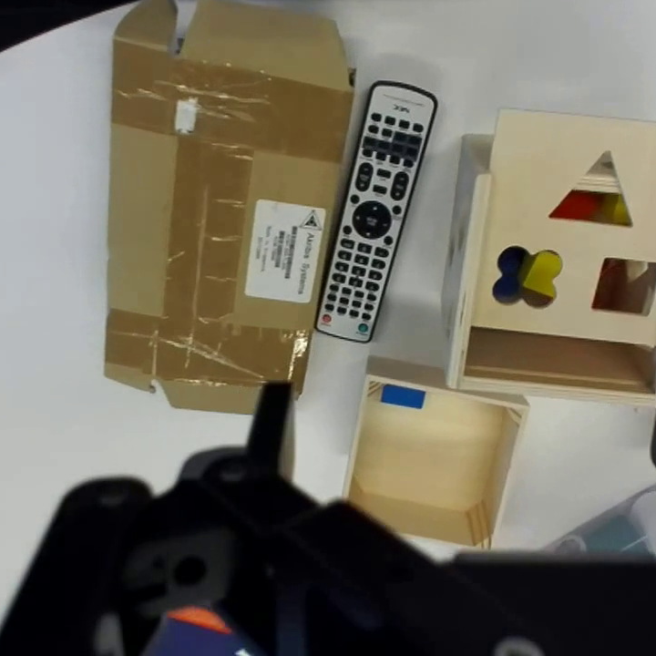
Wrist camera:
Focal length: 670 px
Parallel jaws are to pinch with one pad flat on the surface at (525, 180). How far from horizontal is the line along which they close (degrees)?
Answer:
86 deg.
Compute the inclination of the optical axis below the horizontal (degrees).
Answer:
65 deg.
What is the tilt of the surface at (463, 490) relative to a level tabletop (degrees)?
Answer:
1 deg.
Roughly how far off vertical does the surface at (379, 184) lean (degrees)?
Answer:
87 deg.
